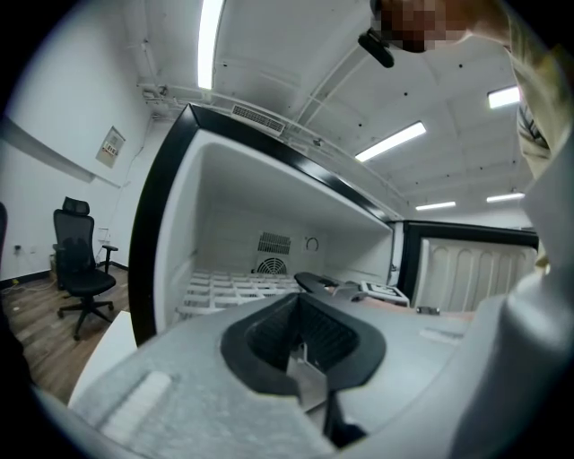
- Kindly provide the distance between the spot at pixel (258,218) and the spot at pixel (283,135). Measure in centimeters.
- The distance is about 254.6 cm.
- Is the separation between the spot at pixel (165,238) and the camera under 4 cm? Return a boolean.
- false
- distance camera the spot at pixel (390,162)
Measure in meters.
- It's roughly 2.728 m from the lens.
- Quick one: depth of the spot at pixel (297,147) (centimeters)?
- Depth: 234.0 cm.
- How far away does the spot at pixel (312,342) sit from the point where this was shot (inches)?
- About 3.2 in.
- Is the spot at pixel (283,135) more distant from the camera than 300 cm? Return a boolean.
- false
